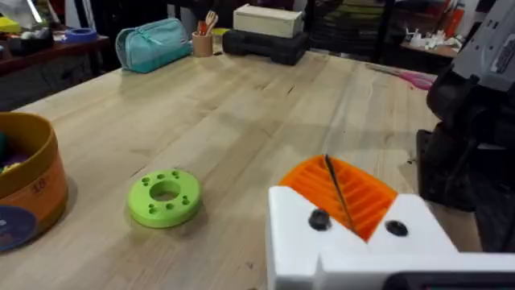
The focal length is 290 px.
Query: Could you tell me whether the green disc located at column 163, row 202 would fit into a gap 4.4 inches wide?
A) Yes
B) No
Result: A
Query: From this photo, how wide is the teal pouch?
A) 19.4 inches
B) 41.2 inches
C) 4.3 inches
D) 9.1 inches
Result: C
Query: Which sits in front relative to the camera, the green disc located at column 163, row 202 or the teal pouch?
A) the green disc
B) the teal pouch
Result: A
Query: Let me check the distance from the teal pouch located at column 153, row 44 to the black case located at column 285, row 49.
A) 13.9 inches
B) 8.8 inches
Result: A
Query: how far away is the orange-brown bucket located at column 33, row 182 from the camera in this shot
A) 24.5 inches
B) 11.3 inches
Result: B
